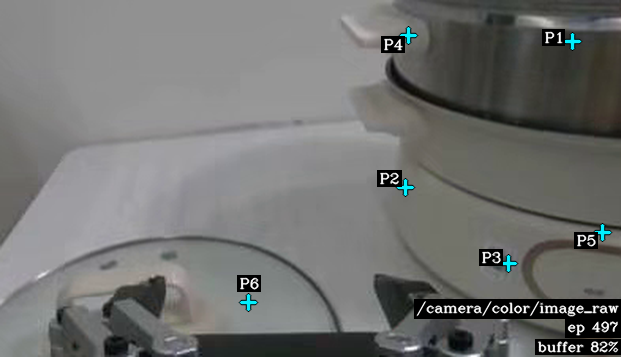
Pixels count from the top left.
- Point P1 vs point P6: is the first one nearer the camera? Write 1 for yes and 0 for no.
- 1
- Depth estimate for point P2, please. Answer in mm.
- 421 mm
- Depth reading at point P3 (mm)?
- 347 mm
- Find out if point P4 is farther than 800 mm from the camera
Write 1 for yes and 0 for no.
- 0
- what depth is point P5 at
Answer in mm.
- 312 mm
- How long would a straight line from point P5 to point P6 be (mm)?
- 233 mm
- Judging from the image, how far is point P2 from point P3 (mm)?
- 101 mm
